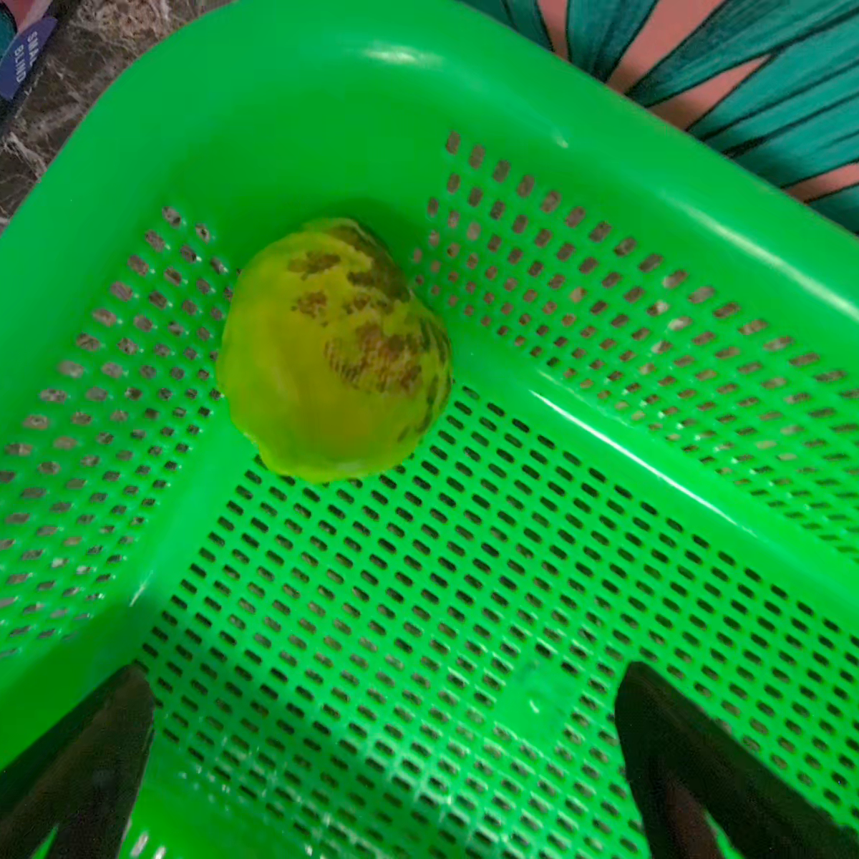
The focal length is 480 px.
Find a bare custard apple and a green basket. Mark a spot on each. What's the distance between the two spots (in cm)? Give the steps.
Bare custard apple: at (335, 348), depth: about 12.8 cm
Green basket: at (374, 112), depth: about 12.6 cm
Offset across the image: about 5.8 cm
Depth offset = 12.8 - 12.6 = 0.2 cm
Straight-line distance = sqrt(offset across the image^2 + depth offset^2) = sqrt(5.8^2 + 0.2^2) = 5.8 cm
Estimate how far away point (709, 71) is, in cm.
19.4
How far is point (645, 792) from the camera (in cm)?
8.6
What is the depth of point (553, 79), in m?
0.11
